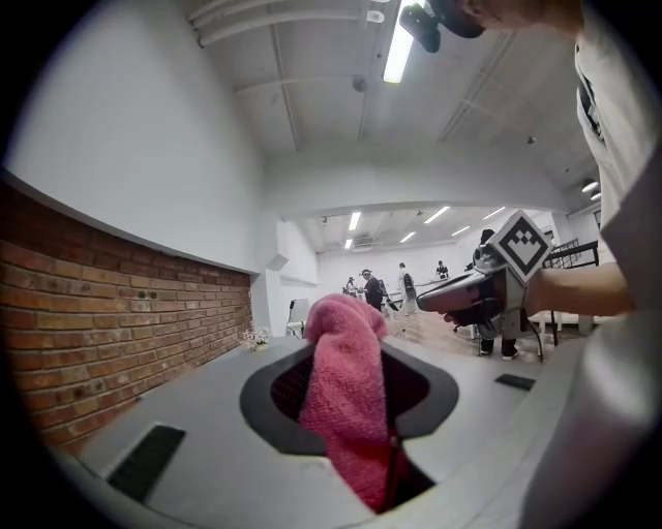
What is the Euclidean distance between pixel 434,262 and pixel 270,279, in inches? 219.9
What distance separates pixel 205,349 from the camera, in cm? 74.1
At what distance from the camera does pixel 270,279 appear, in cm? 166.0
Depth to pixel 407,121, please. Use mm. 1679
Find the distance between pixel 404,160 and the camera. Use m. 1.978
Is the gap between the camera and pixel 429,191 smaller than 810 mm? Nope
